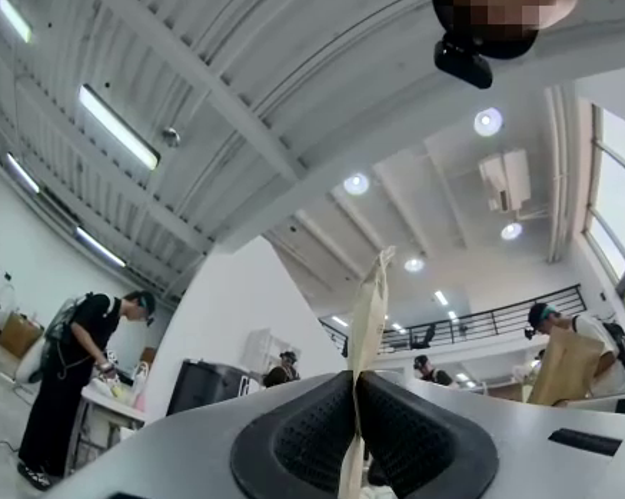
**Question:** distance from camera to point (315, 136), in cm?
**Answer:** 171.6

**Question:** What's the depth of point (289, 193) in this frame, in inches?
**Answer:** 75.6

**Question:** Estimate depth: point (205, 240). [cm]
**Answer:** 305.6

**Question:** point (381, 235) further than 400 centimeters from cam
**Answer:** Yes

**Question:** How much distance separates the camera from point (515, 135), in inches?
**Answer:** 125.0

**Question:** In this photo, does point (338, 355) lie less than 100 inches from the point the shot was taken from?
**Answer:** No

